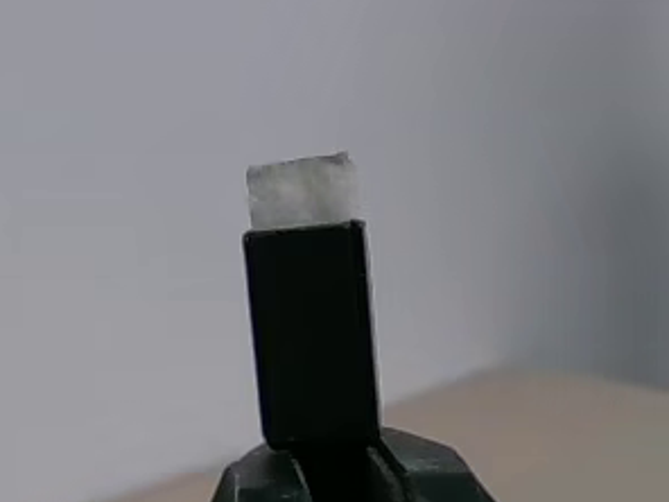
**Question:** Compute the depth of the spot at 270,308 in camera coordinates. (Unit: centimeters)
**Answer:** ~10 cm.

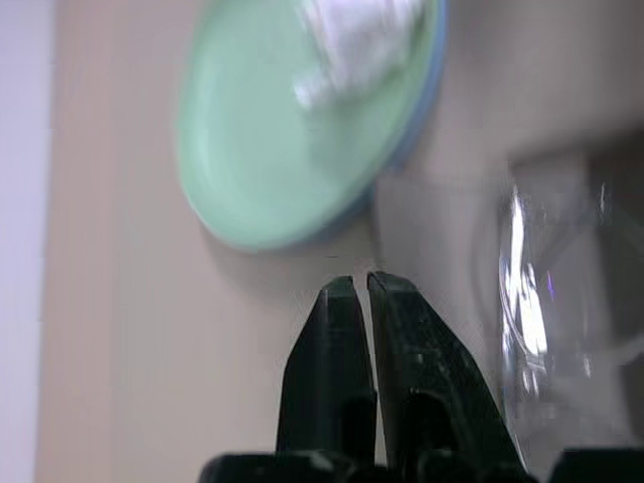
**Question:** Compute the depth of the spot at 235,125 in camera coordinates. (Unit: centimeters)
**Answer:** ~27 cm.

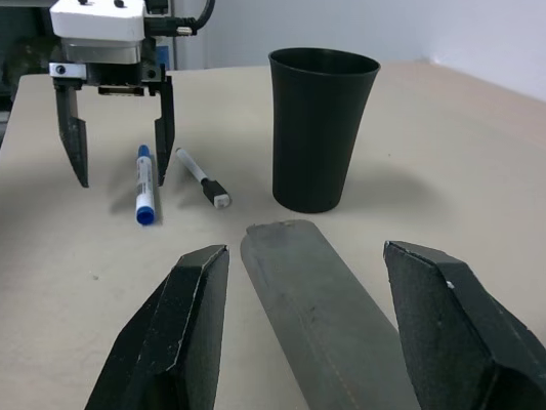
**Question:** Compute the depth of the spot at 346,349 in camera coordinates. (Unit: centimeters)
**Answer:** ~18 cm.

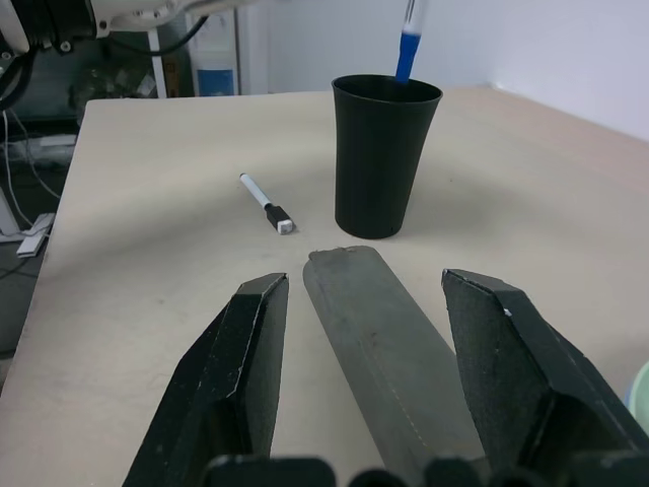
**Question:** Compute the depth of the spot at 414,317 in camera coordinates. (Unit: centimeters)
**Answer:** ~22 cm.

